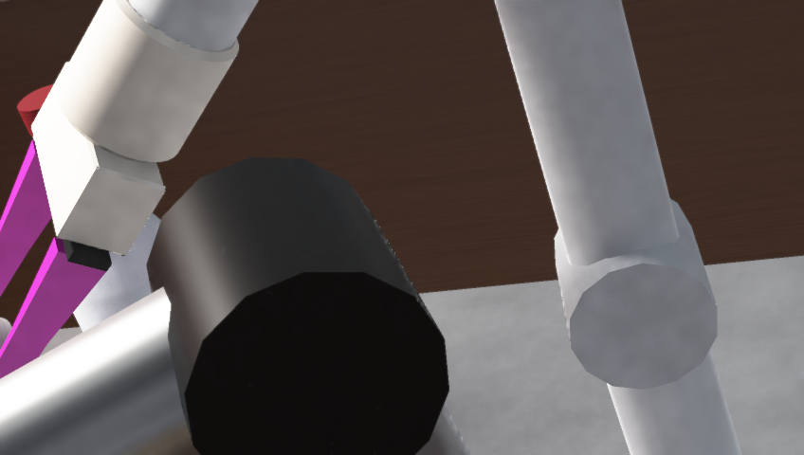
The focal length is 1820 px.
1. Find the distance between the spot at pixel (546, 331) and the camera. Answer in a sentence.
The camera is separated from the spot at pixel (546, 331) by 47.9 inches.
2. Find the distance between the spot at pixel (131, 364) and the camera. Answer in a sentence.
The camera is separated from the spot at pixel (131, 364) by 20.1 inches.
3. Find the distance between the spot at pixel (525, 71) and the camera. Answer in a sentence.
The camera is separated from the spot at pixel (525, 71) by 31.9 inches.
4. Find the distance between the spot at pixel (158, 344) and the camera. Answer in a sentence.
The camera is separated from the spot at pixel (158, 344) by 20.0 inches.
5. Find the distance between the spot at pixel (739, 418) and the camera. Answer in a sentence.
The camera is separated from the spot at pixel (739, 418) by 42.3 inches.
